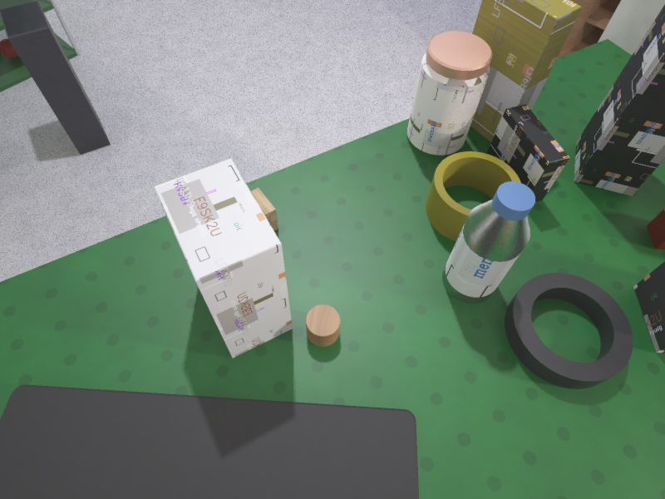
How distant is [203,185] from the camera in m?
0.34

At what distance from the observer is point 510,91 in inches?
20.69

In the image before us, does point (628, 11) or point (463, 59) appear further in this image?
point (628, 11)

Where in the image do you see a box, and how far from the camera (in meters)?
(529, 150), 0.498 meters

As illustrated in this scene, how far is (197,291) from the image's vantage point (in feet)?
1.53

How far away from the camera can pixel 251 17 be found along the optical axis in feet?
7.22

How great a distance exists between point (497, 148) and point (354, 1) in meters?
2.08

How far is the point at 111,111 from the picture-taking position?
1830mm

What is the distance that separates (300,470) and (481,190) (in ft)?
1.21

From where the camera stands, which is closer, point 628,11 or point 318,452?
point 318,452

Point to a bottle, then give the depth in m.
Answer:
(489, 244), 0.383 m

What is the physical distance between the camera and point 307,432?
38.4 cm

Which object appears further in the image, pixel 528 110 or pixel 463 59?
pixel 528 110

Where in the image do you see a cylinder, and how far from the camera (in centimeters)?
(322, 325), 42.0 centimeters

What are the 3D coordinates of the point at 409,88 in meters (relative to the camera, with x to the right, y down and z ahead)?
(0.328, -0.686, 1.946)

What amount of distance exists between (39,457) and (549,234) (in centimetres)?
53.6

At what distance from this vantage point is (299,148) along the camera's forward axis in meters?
1.74

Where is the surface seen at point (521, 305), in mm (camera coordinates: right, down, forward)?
(182, 54, 439)

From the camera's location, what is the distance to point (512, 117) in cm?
51.1

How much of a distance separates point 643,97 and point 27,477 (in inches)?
25.35
